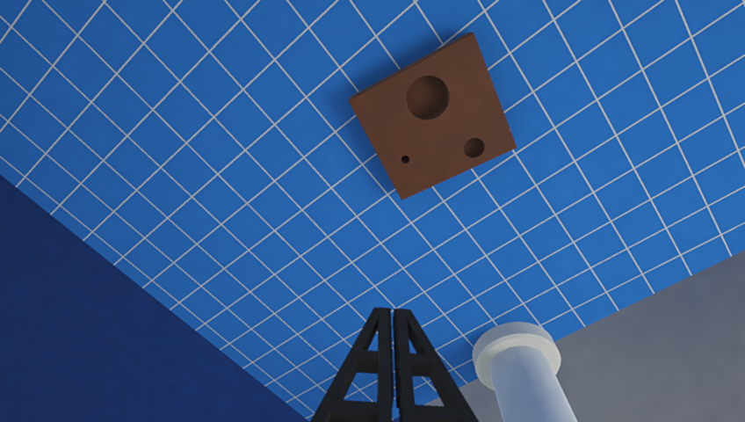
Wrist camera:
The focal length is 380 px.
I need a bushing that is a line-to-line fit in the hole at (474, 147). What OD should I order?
0.017m.

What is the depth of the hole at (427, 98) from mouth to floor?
0.014m.

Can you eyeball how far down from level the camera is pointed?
64 deg.

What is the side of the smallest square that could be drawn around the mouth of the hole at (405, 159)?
0.007m.

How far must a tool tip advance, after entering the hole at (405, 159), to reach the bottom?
0.010m.

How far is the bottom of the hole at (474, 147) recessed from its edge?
0.009m.

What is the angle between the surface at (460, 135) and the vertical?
90 deg.

